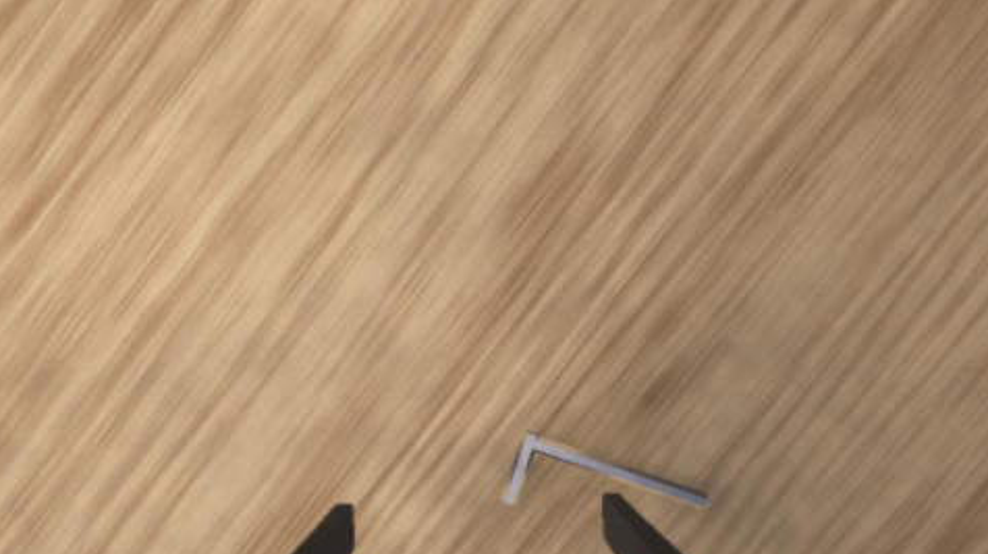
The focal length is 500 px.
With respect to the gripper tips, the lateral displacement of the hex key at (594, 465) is 4.2 cm right.
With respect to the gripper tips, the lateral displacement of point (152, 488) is 12.1 cm left.
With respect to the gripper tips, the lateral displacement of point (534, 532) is 2.1 cm right.
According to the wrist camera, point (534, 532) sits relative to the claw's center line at 2.9 cm down.
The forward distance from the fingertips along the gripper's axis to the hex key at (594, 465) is 5.3 cm.
